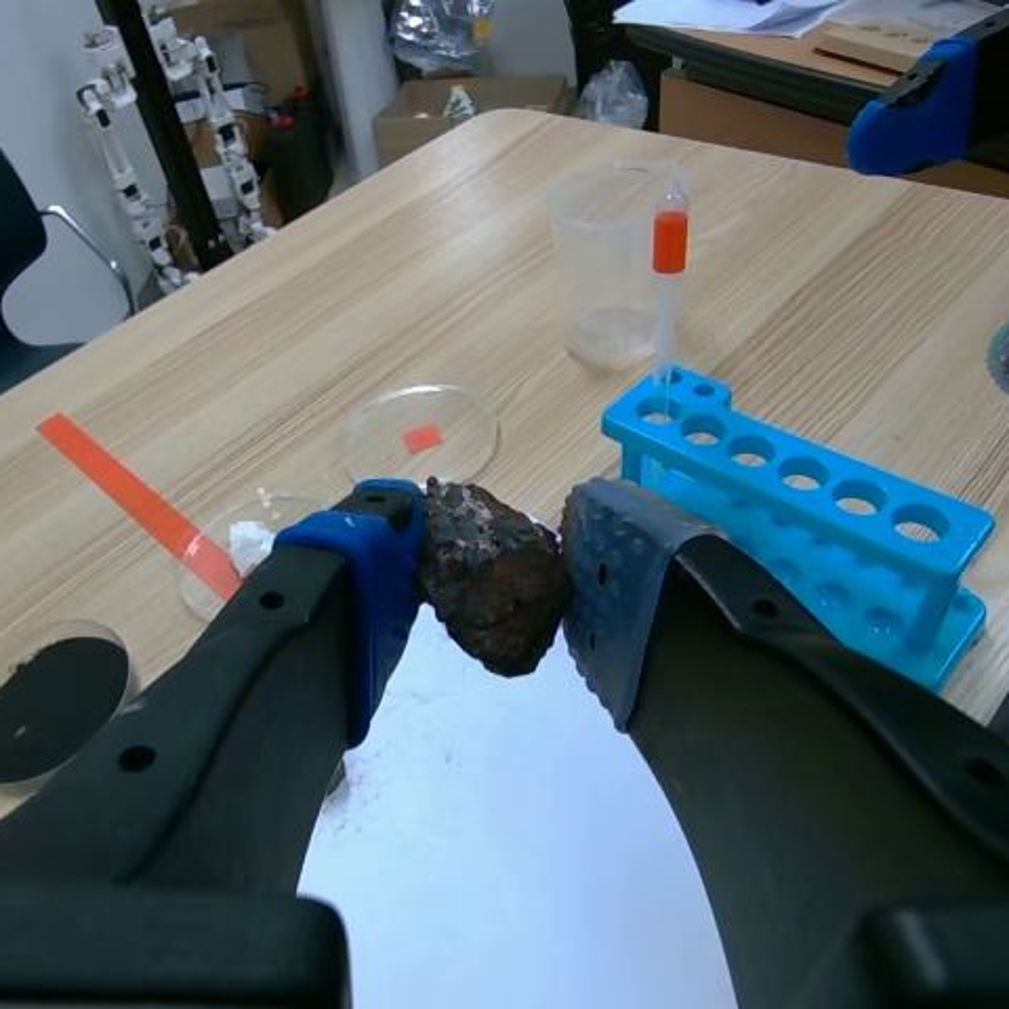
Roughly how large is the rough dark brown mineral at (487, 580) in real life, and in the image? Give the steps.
Physical span ≈ 2.6 cm
Opposite edges: (422, 540), (558, 624)
Apparent span = √((558 − 422)² + (624 − 540)²) = 160 px
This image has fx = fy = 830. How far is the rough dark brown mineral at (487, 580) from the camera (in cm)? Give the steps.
Depth = focal length × physical span / apparent span = 830 × 2.6 / 160 = 13.5 cm
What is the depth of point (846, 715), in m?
0.080
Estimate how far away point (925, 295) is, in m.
0.498
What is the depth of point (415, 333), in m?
0.565
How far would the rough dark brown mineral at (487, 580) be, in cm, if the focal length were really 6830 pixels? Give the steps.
Depth = focal length × physical span / apparent span = 6830 × 2.6 / 160 = 111.0 cm
